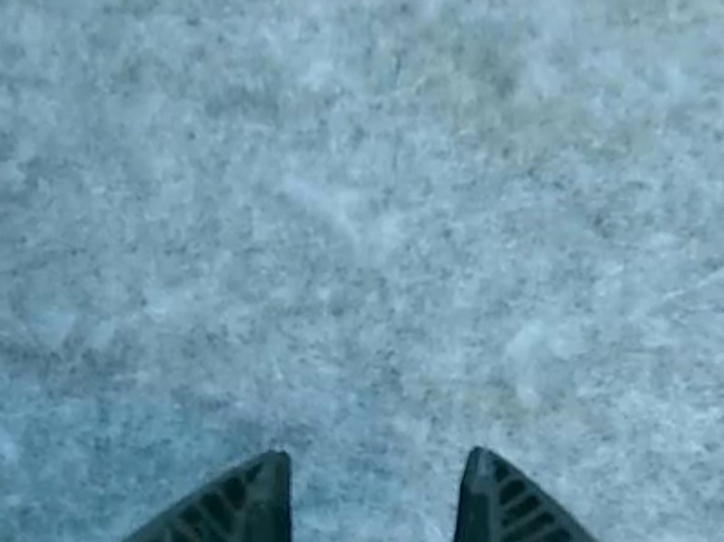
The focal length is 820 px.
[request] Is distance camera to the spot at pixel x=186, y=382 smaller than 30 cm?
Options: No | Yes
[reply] Yes
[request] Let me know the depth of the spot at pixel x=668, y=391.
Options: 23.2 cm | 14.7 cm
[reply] 14.7 cm
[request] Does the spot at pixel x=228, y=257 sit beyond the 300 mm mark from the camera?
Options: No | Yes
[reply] No
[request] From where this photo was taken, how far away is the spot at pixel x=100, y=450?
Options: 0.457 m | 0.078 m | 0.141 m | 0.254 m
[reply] 0.141 m
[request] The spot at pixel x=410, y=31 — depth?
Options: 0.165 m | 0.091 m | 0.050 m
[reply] 0.165 m
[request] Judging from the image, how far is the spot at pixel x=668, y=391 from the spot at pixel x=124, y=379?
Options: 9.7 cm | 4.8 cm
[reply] 9.7 cm
